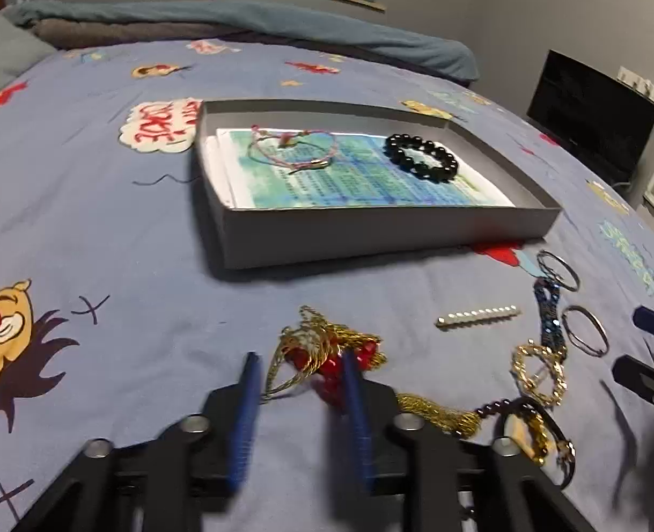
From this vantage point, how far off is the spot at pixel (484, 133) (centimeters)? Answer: around 53.4 cm
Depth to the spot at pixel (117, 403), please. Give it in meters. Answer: around 0.093 m
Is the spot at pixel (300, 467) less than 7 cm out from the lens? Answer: no
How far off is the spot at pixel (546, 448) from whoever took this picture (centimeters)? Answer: around 11.1 cm
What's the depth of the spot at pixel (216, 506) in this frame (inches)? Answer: around 3.1 in
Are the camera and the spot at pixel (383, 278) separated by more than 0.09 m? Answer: yes
